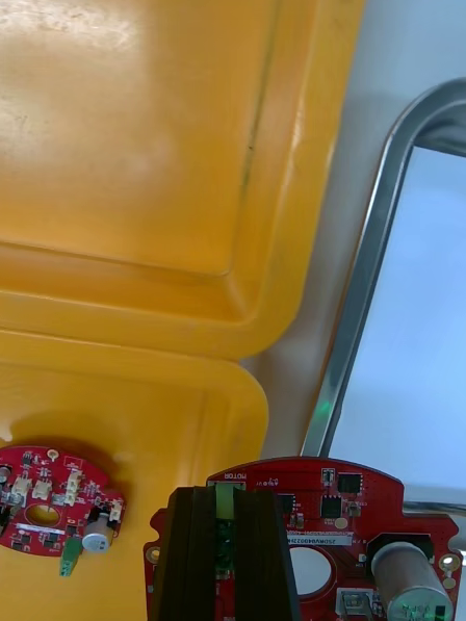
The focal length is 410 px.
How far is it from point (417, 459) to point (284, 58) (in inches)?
9.45

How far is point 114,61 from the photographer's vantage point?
0.186 metres

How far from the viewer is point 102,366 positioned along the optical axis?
157 mm

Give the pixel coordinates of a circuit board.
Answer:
(346, 506)

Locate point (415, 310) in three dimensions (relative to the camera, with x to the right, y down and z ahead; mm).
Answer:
(103, 0, 232)

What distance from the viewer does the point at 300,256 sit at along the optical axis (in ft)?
0.502

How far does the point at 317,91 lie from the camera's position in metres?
0.138

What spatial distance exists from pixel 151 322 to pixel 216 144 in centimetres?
10.0

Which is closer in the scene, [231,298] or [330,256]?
[231,298]

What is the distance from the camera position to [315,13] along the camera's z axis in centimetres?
13.2

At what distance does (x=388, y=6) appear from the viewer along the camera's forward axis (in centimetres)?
19.2

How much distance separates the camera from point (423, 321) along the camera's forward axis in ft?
0.770

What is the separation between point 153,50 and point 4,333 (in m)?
0.142

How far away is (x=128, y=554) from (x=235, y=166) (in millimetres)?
247

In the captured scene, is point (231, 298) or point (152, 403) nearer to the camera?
point (231, 298)

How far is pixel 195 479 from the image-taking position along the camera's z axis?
24.2 centimetres

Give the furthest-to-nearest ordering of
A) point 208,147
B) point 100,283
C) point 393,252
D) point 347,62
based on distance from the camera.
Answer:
point 393,252 > point 208,147 > point 100,283 > point 347,62

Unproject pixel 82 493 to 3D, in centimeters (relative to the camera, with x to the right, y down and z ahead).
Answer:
(-8.5, 10.4, 22.9)
